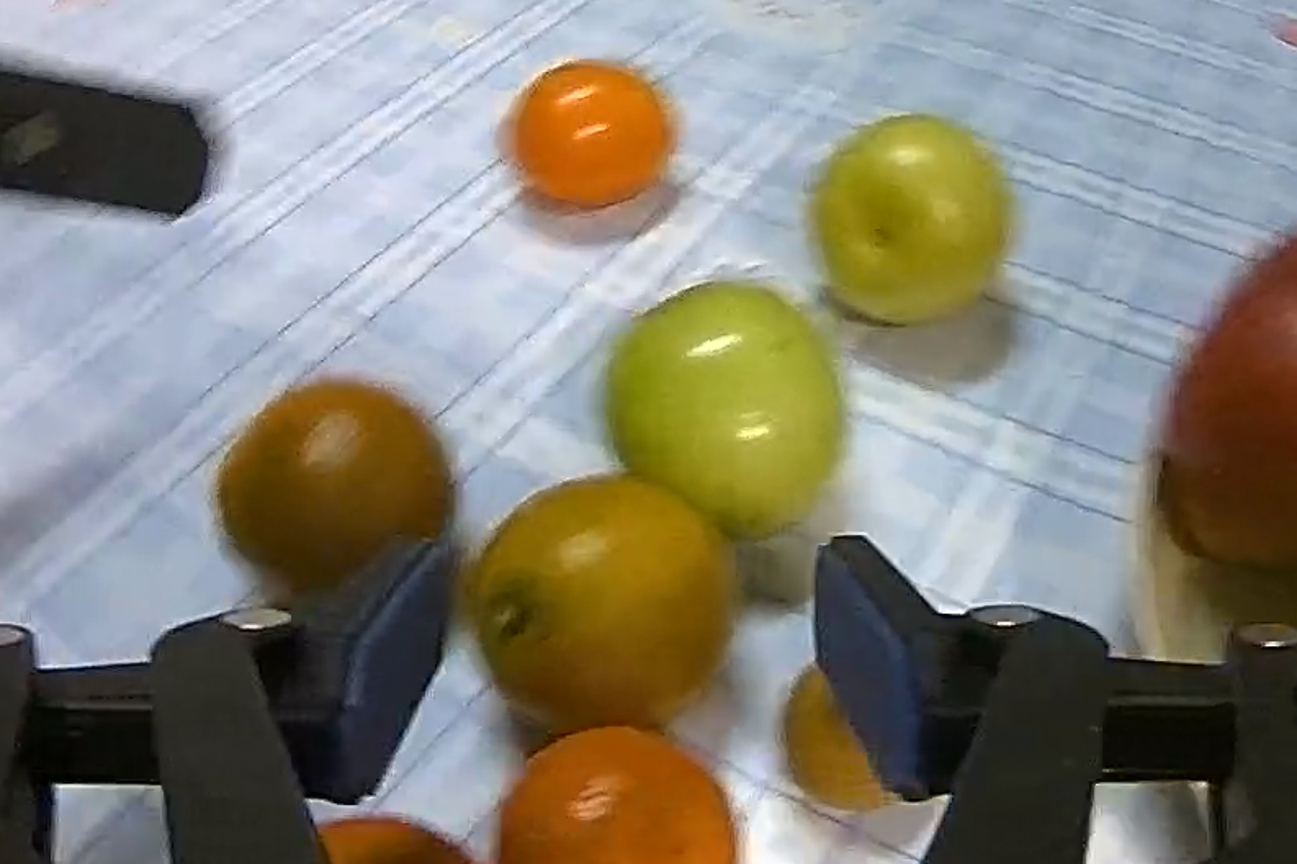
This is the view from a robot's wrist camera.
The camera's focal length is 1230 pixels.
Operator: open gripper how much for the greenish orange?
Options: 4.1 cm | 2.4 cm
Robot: 4.1 cm
